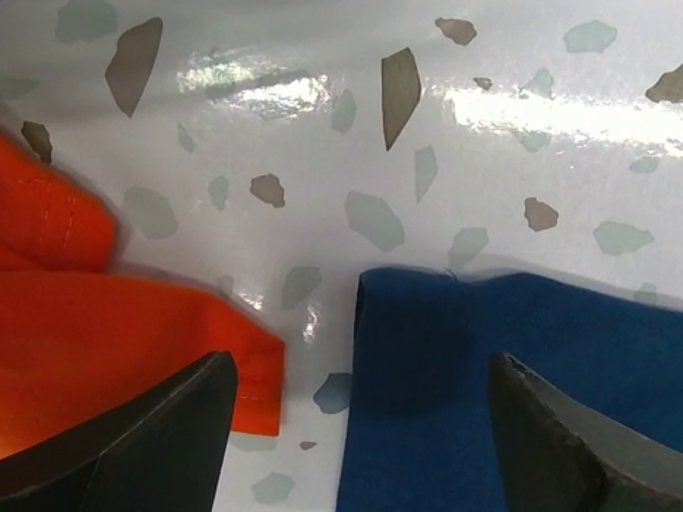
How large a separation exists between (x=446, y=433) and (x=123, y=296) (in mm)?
103

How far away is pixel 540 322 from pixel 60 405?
0.413 feet

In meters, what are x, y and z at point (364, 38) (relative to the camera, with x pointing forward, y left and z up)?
(0.156, -0.007, 0.059)

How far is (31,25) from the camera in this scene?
16.5 centimetres

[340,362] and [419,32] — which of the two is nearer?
[419,32]

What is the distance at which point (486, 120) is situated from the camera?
0.157 meters

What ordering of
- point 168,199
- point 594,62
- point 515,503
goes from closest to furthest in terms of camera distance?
point 515,503
point 594,62
point 168,199

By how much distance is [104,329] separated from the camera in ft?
0.469

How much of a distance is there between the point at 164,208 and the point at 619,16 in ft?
0.452

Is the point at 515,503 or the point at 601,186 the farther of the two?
the point at 601,186

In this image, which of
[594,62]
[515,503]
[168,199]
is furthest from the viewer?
[168,199]

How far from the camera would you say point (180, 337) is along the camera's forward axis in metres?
0.157

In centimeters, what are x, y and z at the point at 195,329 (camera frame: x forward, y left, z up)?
(16.2, 4.0, -2.1)

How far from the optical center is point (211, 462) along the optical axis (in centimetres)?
13.0

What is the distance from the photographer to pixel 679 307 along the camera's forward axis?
0.161 metres

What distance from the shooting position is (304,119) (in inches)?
6.38

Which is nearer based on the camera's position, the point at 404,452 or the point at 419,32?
the point at 419,32

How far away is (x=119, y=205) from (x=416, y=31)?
0.098 metres

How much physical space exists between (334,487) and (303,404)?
3.1 cm

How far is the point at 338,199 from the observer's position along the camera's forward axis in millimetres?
166

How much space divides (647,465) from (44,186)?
15.7cm

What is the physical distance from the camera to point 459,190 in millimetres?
161

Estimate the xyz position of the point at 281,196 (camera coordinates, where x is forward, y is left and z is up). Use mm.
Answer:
(167, 17, 17)
